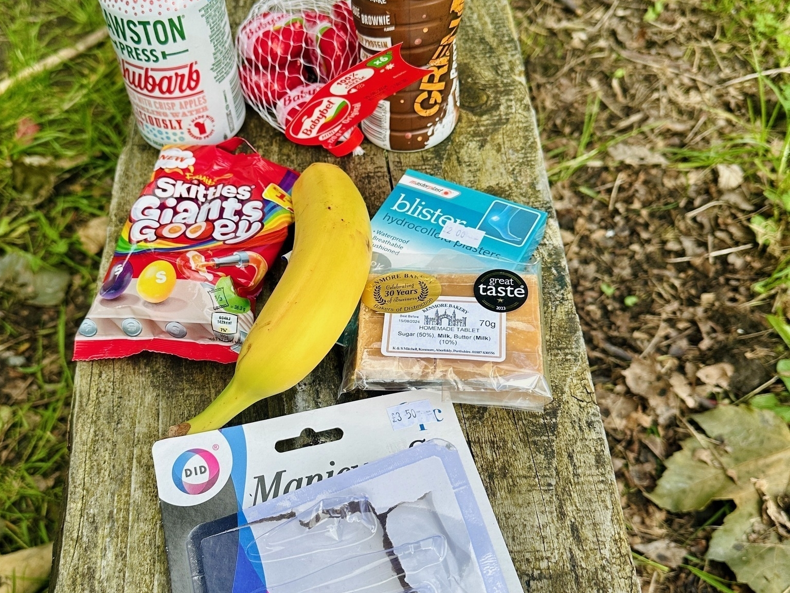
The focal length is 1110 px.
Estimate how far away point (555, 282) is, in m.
0.577
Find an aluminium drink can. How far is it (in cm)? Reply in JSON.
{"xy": [172, 34], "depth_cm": 56.6}
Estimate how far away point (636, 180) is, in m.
0.841
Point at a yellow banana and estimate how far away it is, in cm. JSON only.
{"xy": [301, 296], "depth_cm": 51.7}
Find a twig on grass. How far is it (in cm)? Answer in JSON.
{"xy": [5, 85], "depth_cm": 92.8}
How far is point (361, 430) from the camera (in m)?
0.522
